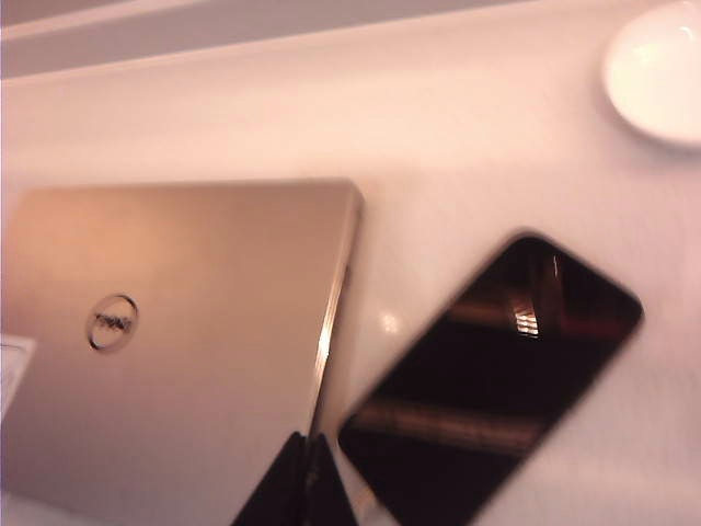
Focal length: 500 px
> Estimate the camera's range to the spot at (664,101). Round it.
29 cm
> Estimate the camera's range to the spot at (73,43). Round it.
50 cm
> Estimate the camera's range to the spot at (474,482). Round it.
24 cm
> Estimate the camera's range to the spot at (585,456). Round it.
24 cm
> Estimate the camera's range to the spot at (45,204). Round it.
43 cm
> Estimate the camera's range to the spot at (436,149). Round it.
34 cm
